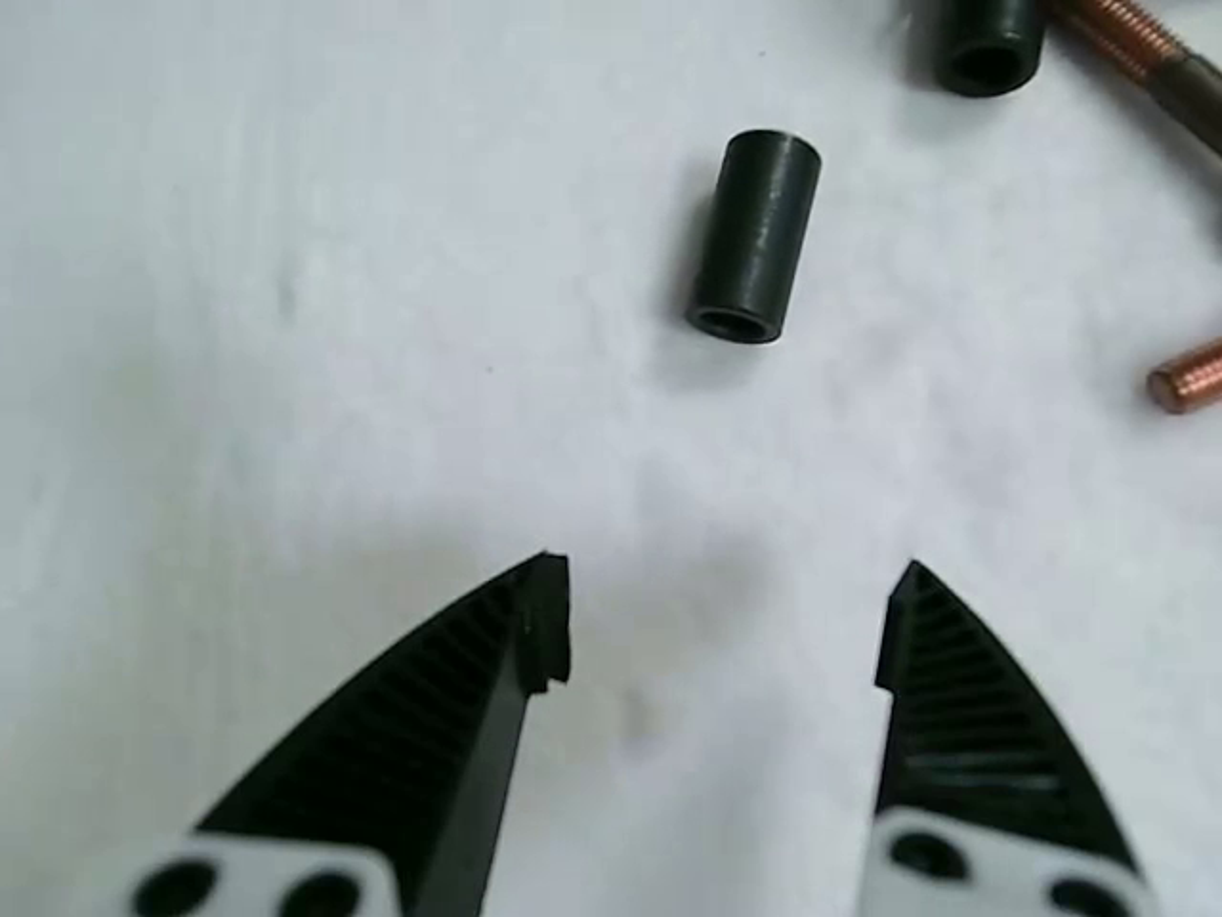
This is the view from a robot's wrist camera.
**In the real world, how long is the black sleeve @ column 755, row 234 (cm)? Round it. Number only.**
4

